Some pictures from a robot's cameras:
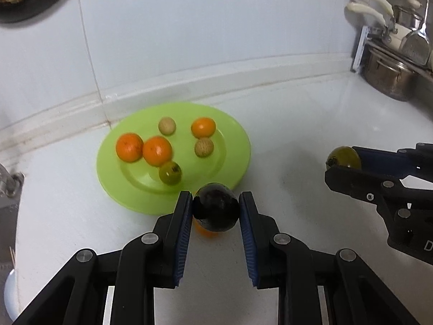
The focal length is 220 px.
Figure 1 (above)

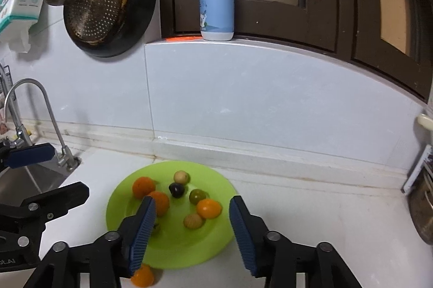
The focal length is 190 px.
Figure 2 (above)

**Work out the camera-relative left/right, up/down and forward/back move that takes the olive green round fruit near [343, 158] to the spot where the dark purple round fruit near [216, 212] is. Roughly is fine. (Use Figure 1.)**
left 92 mm, then down 24 mm, then back 34 mm

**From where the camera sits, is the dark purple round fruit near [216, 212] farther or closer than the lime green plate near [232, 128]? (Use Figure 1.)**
closer

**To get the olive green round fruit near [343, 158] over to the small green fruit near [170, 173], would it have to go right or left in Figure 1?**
left

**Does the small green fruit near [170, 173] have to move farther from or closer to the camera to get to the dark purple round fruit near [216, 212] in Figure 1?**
closer

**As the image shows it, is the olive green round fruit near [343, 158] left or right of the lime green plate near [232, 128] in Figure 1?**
right

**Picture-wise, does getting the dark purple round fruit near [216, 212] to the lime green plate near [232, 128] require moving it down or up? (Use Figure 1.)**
up

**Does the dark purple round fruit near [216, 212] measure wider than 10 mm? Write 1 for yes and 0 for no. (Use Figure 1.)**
1

